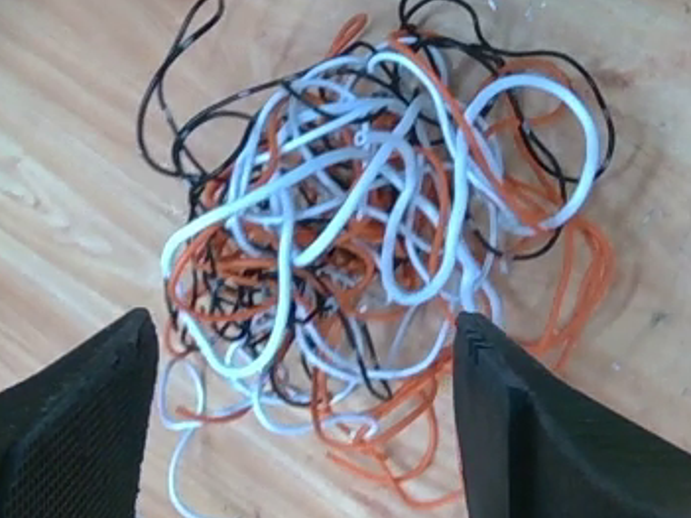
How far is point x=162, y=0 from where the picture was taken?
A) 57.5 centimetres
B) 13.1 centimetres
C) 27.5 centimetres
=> C)
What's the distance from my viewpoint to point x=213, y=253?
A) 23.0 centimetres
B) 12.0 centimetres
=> A)
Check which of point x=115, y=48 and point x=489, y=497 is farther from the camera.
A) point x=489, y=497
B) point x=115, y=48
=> B)
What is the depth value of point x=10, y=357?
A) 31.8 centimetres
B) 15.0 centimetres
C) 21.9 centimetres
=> A)
